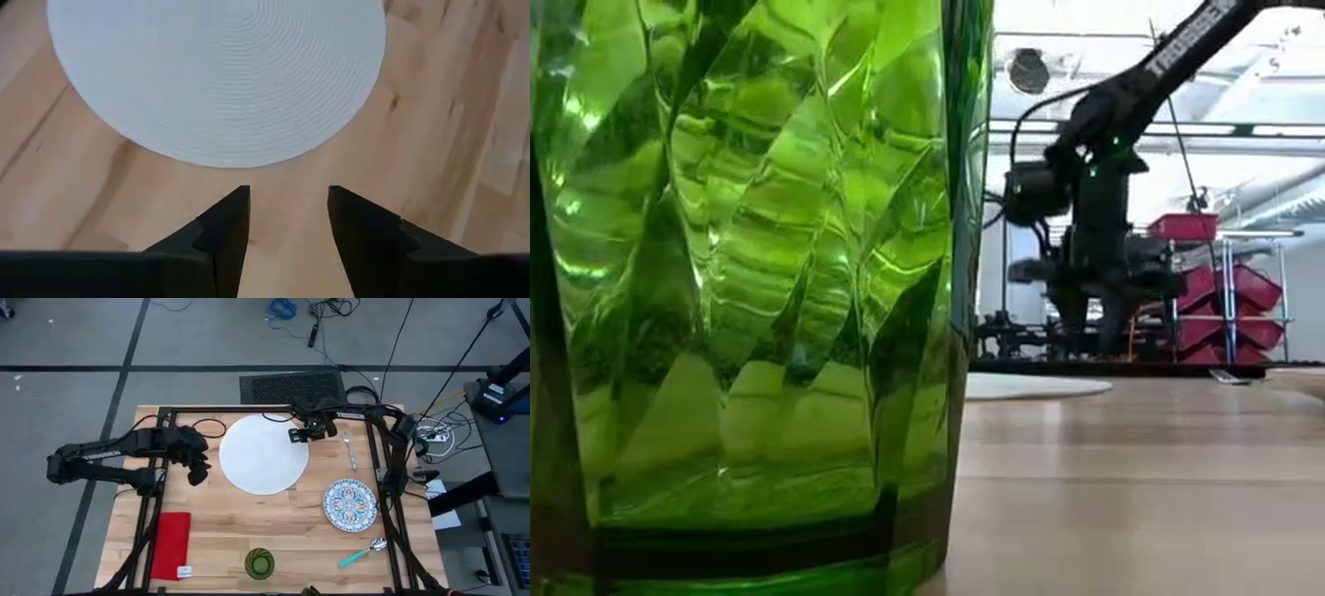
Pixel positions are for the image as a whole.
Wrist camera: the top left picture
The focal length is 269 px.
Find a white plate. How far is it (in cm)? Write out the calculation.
Position in the image: (215, 74)
Endpoints: (72, 84), (373, 84)
Apparent size = 373 - 72 = 301 px
Physical size ~ 31.5 cm
Depth = focal length * physical size / apparent size = 269 * 31.5 / 301 = 28.2 cm
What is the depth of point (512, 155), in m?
0.32
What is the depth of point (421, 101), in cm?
31.3
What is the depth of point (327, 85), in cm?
29.6
